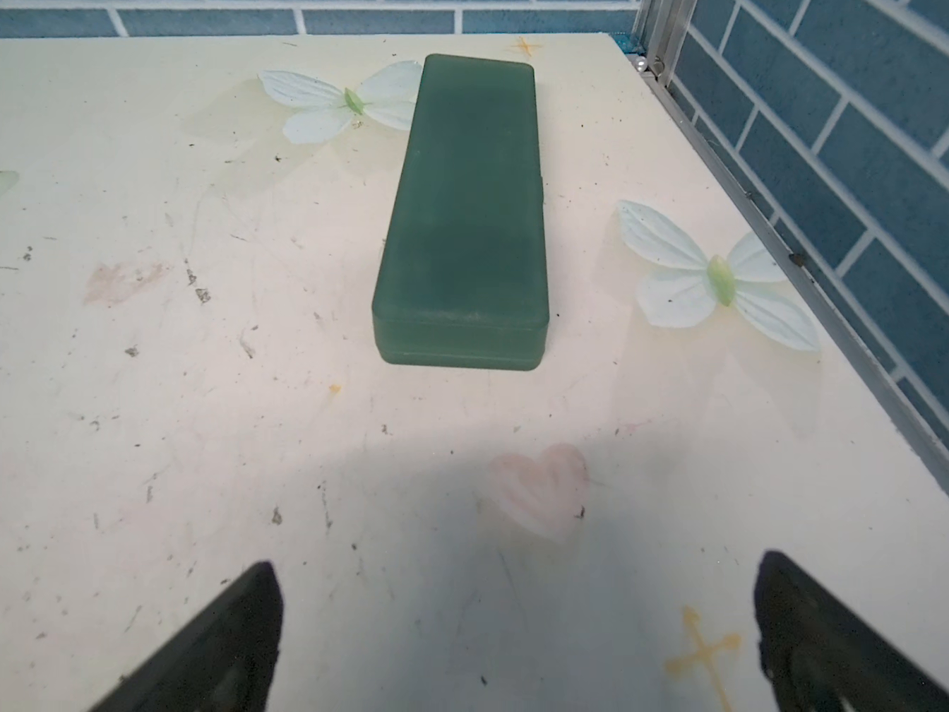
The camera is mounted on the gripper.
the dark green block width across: 6.4 centimeters.
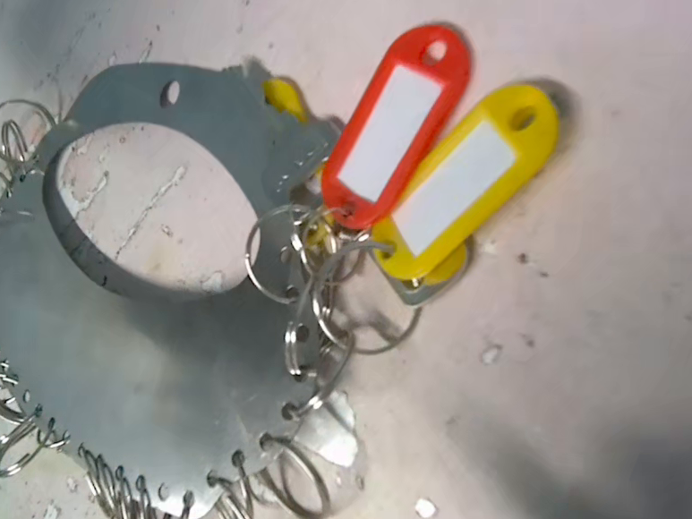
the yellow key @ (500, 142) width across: 1.9 centimeters.
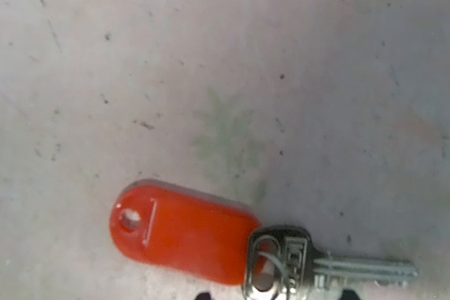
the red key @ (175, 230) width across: 2.2 centimeters.
